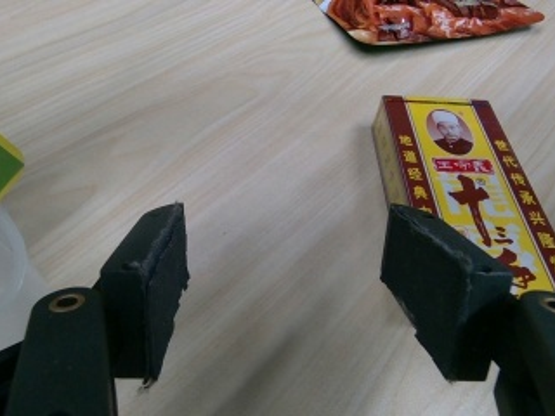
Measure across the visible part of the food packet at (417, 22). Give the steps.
Actual span ≈ 16.1 cm
Edges: (335, 22), (538, 22)
Span in the image = 538 - 335 = 203 px
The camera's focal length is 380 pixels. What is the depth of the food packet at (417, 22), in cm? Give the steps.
Depth = focal length * actual span / span in the image = 380 * 16.1 / 203 = 30.1 cm
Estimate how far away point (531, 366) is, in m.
0.06
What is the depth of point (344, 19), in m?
0.28
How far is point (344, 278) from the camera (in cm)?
16.7
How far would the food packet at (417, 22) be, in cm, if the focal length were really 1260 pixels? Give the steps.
Depth = focal length * actual span / span in the image = 1260 * 16.1 / 203 = 99.9 cm
